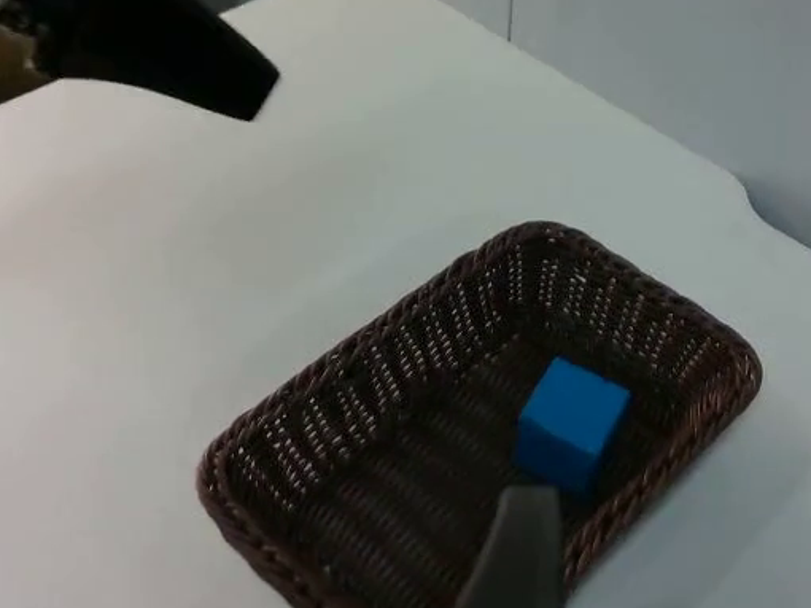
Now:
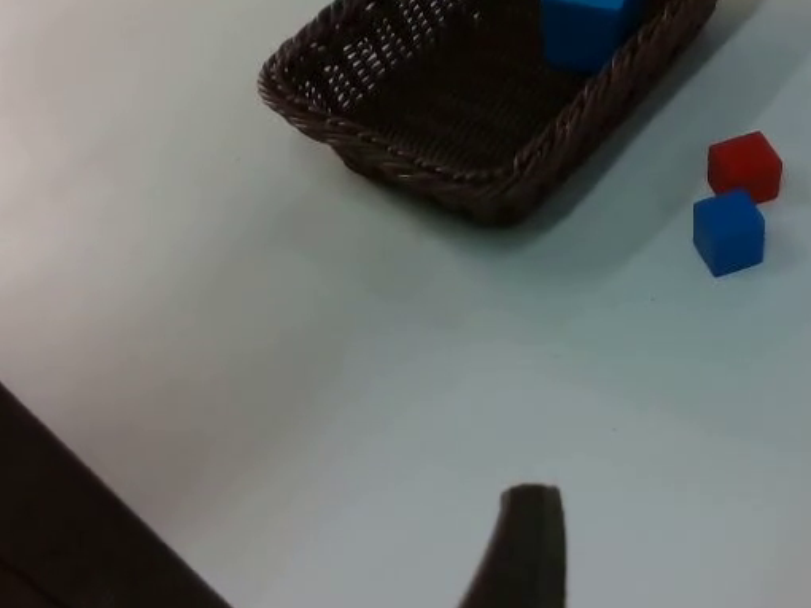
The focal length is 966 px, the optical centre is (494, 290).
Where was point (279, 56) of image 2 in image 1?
[227, 439]
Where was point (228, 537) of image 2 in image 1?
out of view
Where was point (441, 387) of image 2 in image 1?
out of view
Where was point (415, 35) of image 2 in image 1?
[381, 400]
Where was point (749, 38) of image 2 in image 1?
[725, 467]
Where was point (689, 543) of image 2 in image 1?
out of view
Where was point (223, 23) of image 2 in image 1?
[180, 309]
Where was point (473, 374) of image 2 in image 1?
out of view
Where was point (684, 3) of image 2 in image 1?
[666, 465]
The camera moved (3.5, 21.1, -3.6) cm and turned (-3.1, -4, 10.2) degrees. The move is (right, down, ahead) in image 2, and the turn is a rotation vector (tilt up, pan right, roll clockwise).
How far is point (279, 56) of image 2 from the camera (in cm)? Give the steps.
Same point in image 1: (227, 439)
Lens distortion: small
With the camera's turn undone = (227, 439) rotated by (3.1, 4, -10.2) degrees = (325, 422)
Disparity in y = 422 - 56 = 366 px
Pixels from centre = 422 - 290 = 132 px
Depth = (focal length * move down - pixels from centre * move ahead) / disparity = (966 * 21.1 - 132 * (-3.6)) / 366 = (20382.6 - (-475.2)) / 366 = 20857.8 / 366 = 57.0 cm
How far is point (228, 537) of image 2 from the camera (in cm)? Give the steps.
Same point in image 1: out of view, so can't triangulate
Depth ~ 44.5 cm
